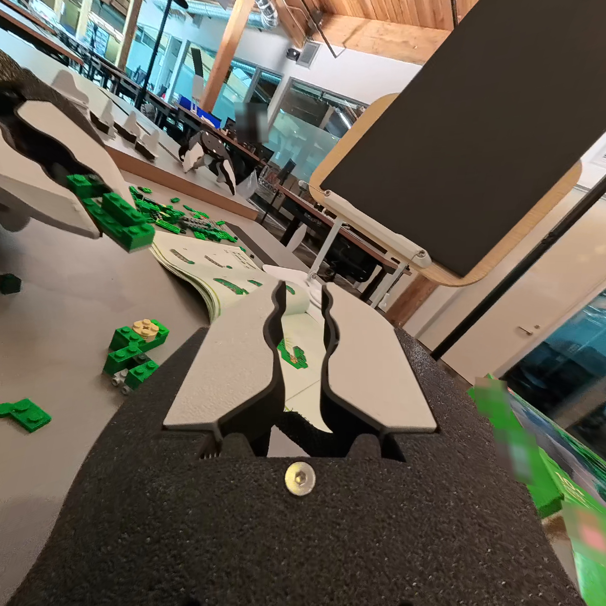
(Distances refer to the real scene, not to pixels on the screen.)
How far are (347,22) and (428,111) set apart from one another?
5.781m

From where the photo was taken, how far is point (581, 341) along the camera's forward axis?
2793mm

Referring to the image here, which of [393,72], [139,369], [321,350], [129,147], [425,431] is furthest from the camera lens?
[393,72]

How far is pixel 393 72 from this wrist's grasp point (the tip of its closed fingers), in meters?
5.197

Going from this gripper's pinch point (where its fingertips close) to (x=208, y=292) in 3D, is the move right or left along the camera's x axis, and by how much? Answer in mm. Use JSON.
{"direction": "left", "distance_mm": 93}

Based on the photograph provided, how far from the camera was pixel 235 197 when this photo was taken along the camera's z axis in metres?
0.734

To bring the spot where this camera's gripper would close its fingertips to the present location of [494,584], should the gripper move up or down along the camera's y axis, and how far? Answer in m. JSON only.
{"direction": "down", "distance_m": 0.052}

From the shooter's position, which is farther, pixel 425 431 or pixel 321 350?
pixel 321 350

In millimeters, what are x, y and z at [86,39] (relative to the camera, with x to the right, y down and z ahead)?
(-3909, -4751, 4586)

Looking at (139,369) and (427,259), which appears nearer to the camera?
(139,369)

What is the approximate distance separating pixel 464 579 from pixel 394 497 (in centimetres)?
1.3

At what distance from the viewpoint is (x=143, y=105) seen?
13.971 ft

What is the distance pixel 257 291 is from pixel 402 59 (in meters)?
5.232

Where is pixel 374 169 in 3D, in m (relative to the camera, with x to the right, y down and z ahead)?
(0.120, -0.223, 0.426)

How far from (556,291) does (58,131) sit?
13.060 ft

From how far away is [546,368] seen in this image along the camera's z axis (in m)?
2.961

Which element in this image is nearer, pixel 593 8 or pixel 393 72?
pixel 593 8

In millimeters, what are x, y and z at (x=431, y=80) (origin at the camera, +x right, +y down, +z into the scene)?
(215, -372, 425)

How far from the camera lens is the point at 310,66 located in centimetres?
470.8

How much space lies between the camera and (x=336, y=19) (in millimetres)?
4317

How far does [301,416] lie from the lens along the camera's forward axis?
0.196 meters

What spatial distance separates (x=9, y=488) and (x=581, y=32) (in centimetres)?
71.2

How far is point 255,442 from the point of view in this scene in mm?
171

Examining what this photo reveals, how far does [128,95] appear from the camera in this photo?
4568 mm

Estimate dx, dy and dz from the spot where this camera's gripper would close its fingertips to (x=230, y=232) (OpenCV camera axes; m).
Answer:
(-0.152, -0.138, 0.389)

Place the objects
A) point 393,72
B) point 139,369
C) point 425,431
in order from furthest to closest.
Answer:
point 393,72
point 139,369
point 425,431

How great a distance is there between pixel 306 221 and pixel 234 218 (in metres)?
1.496
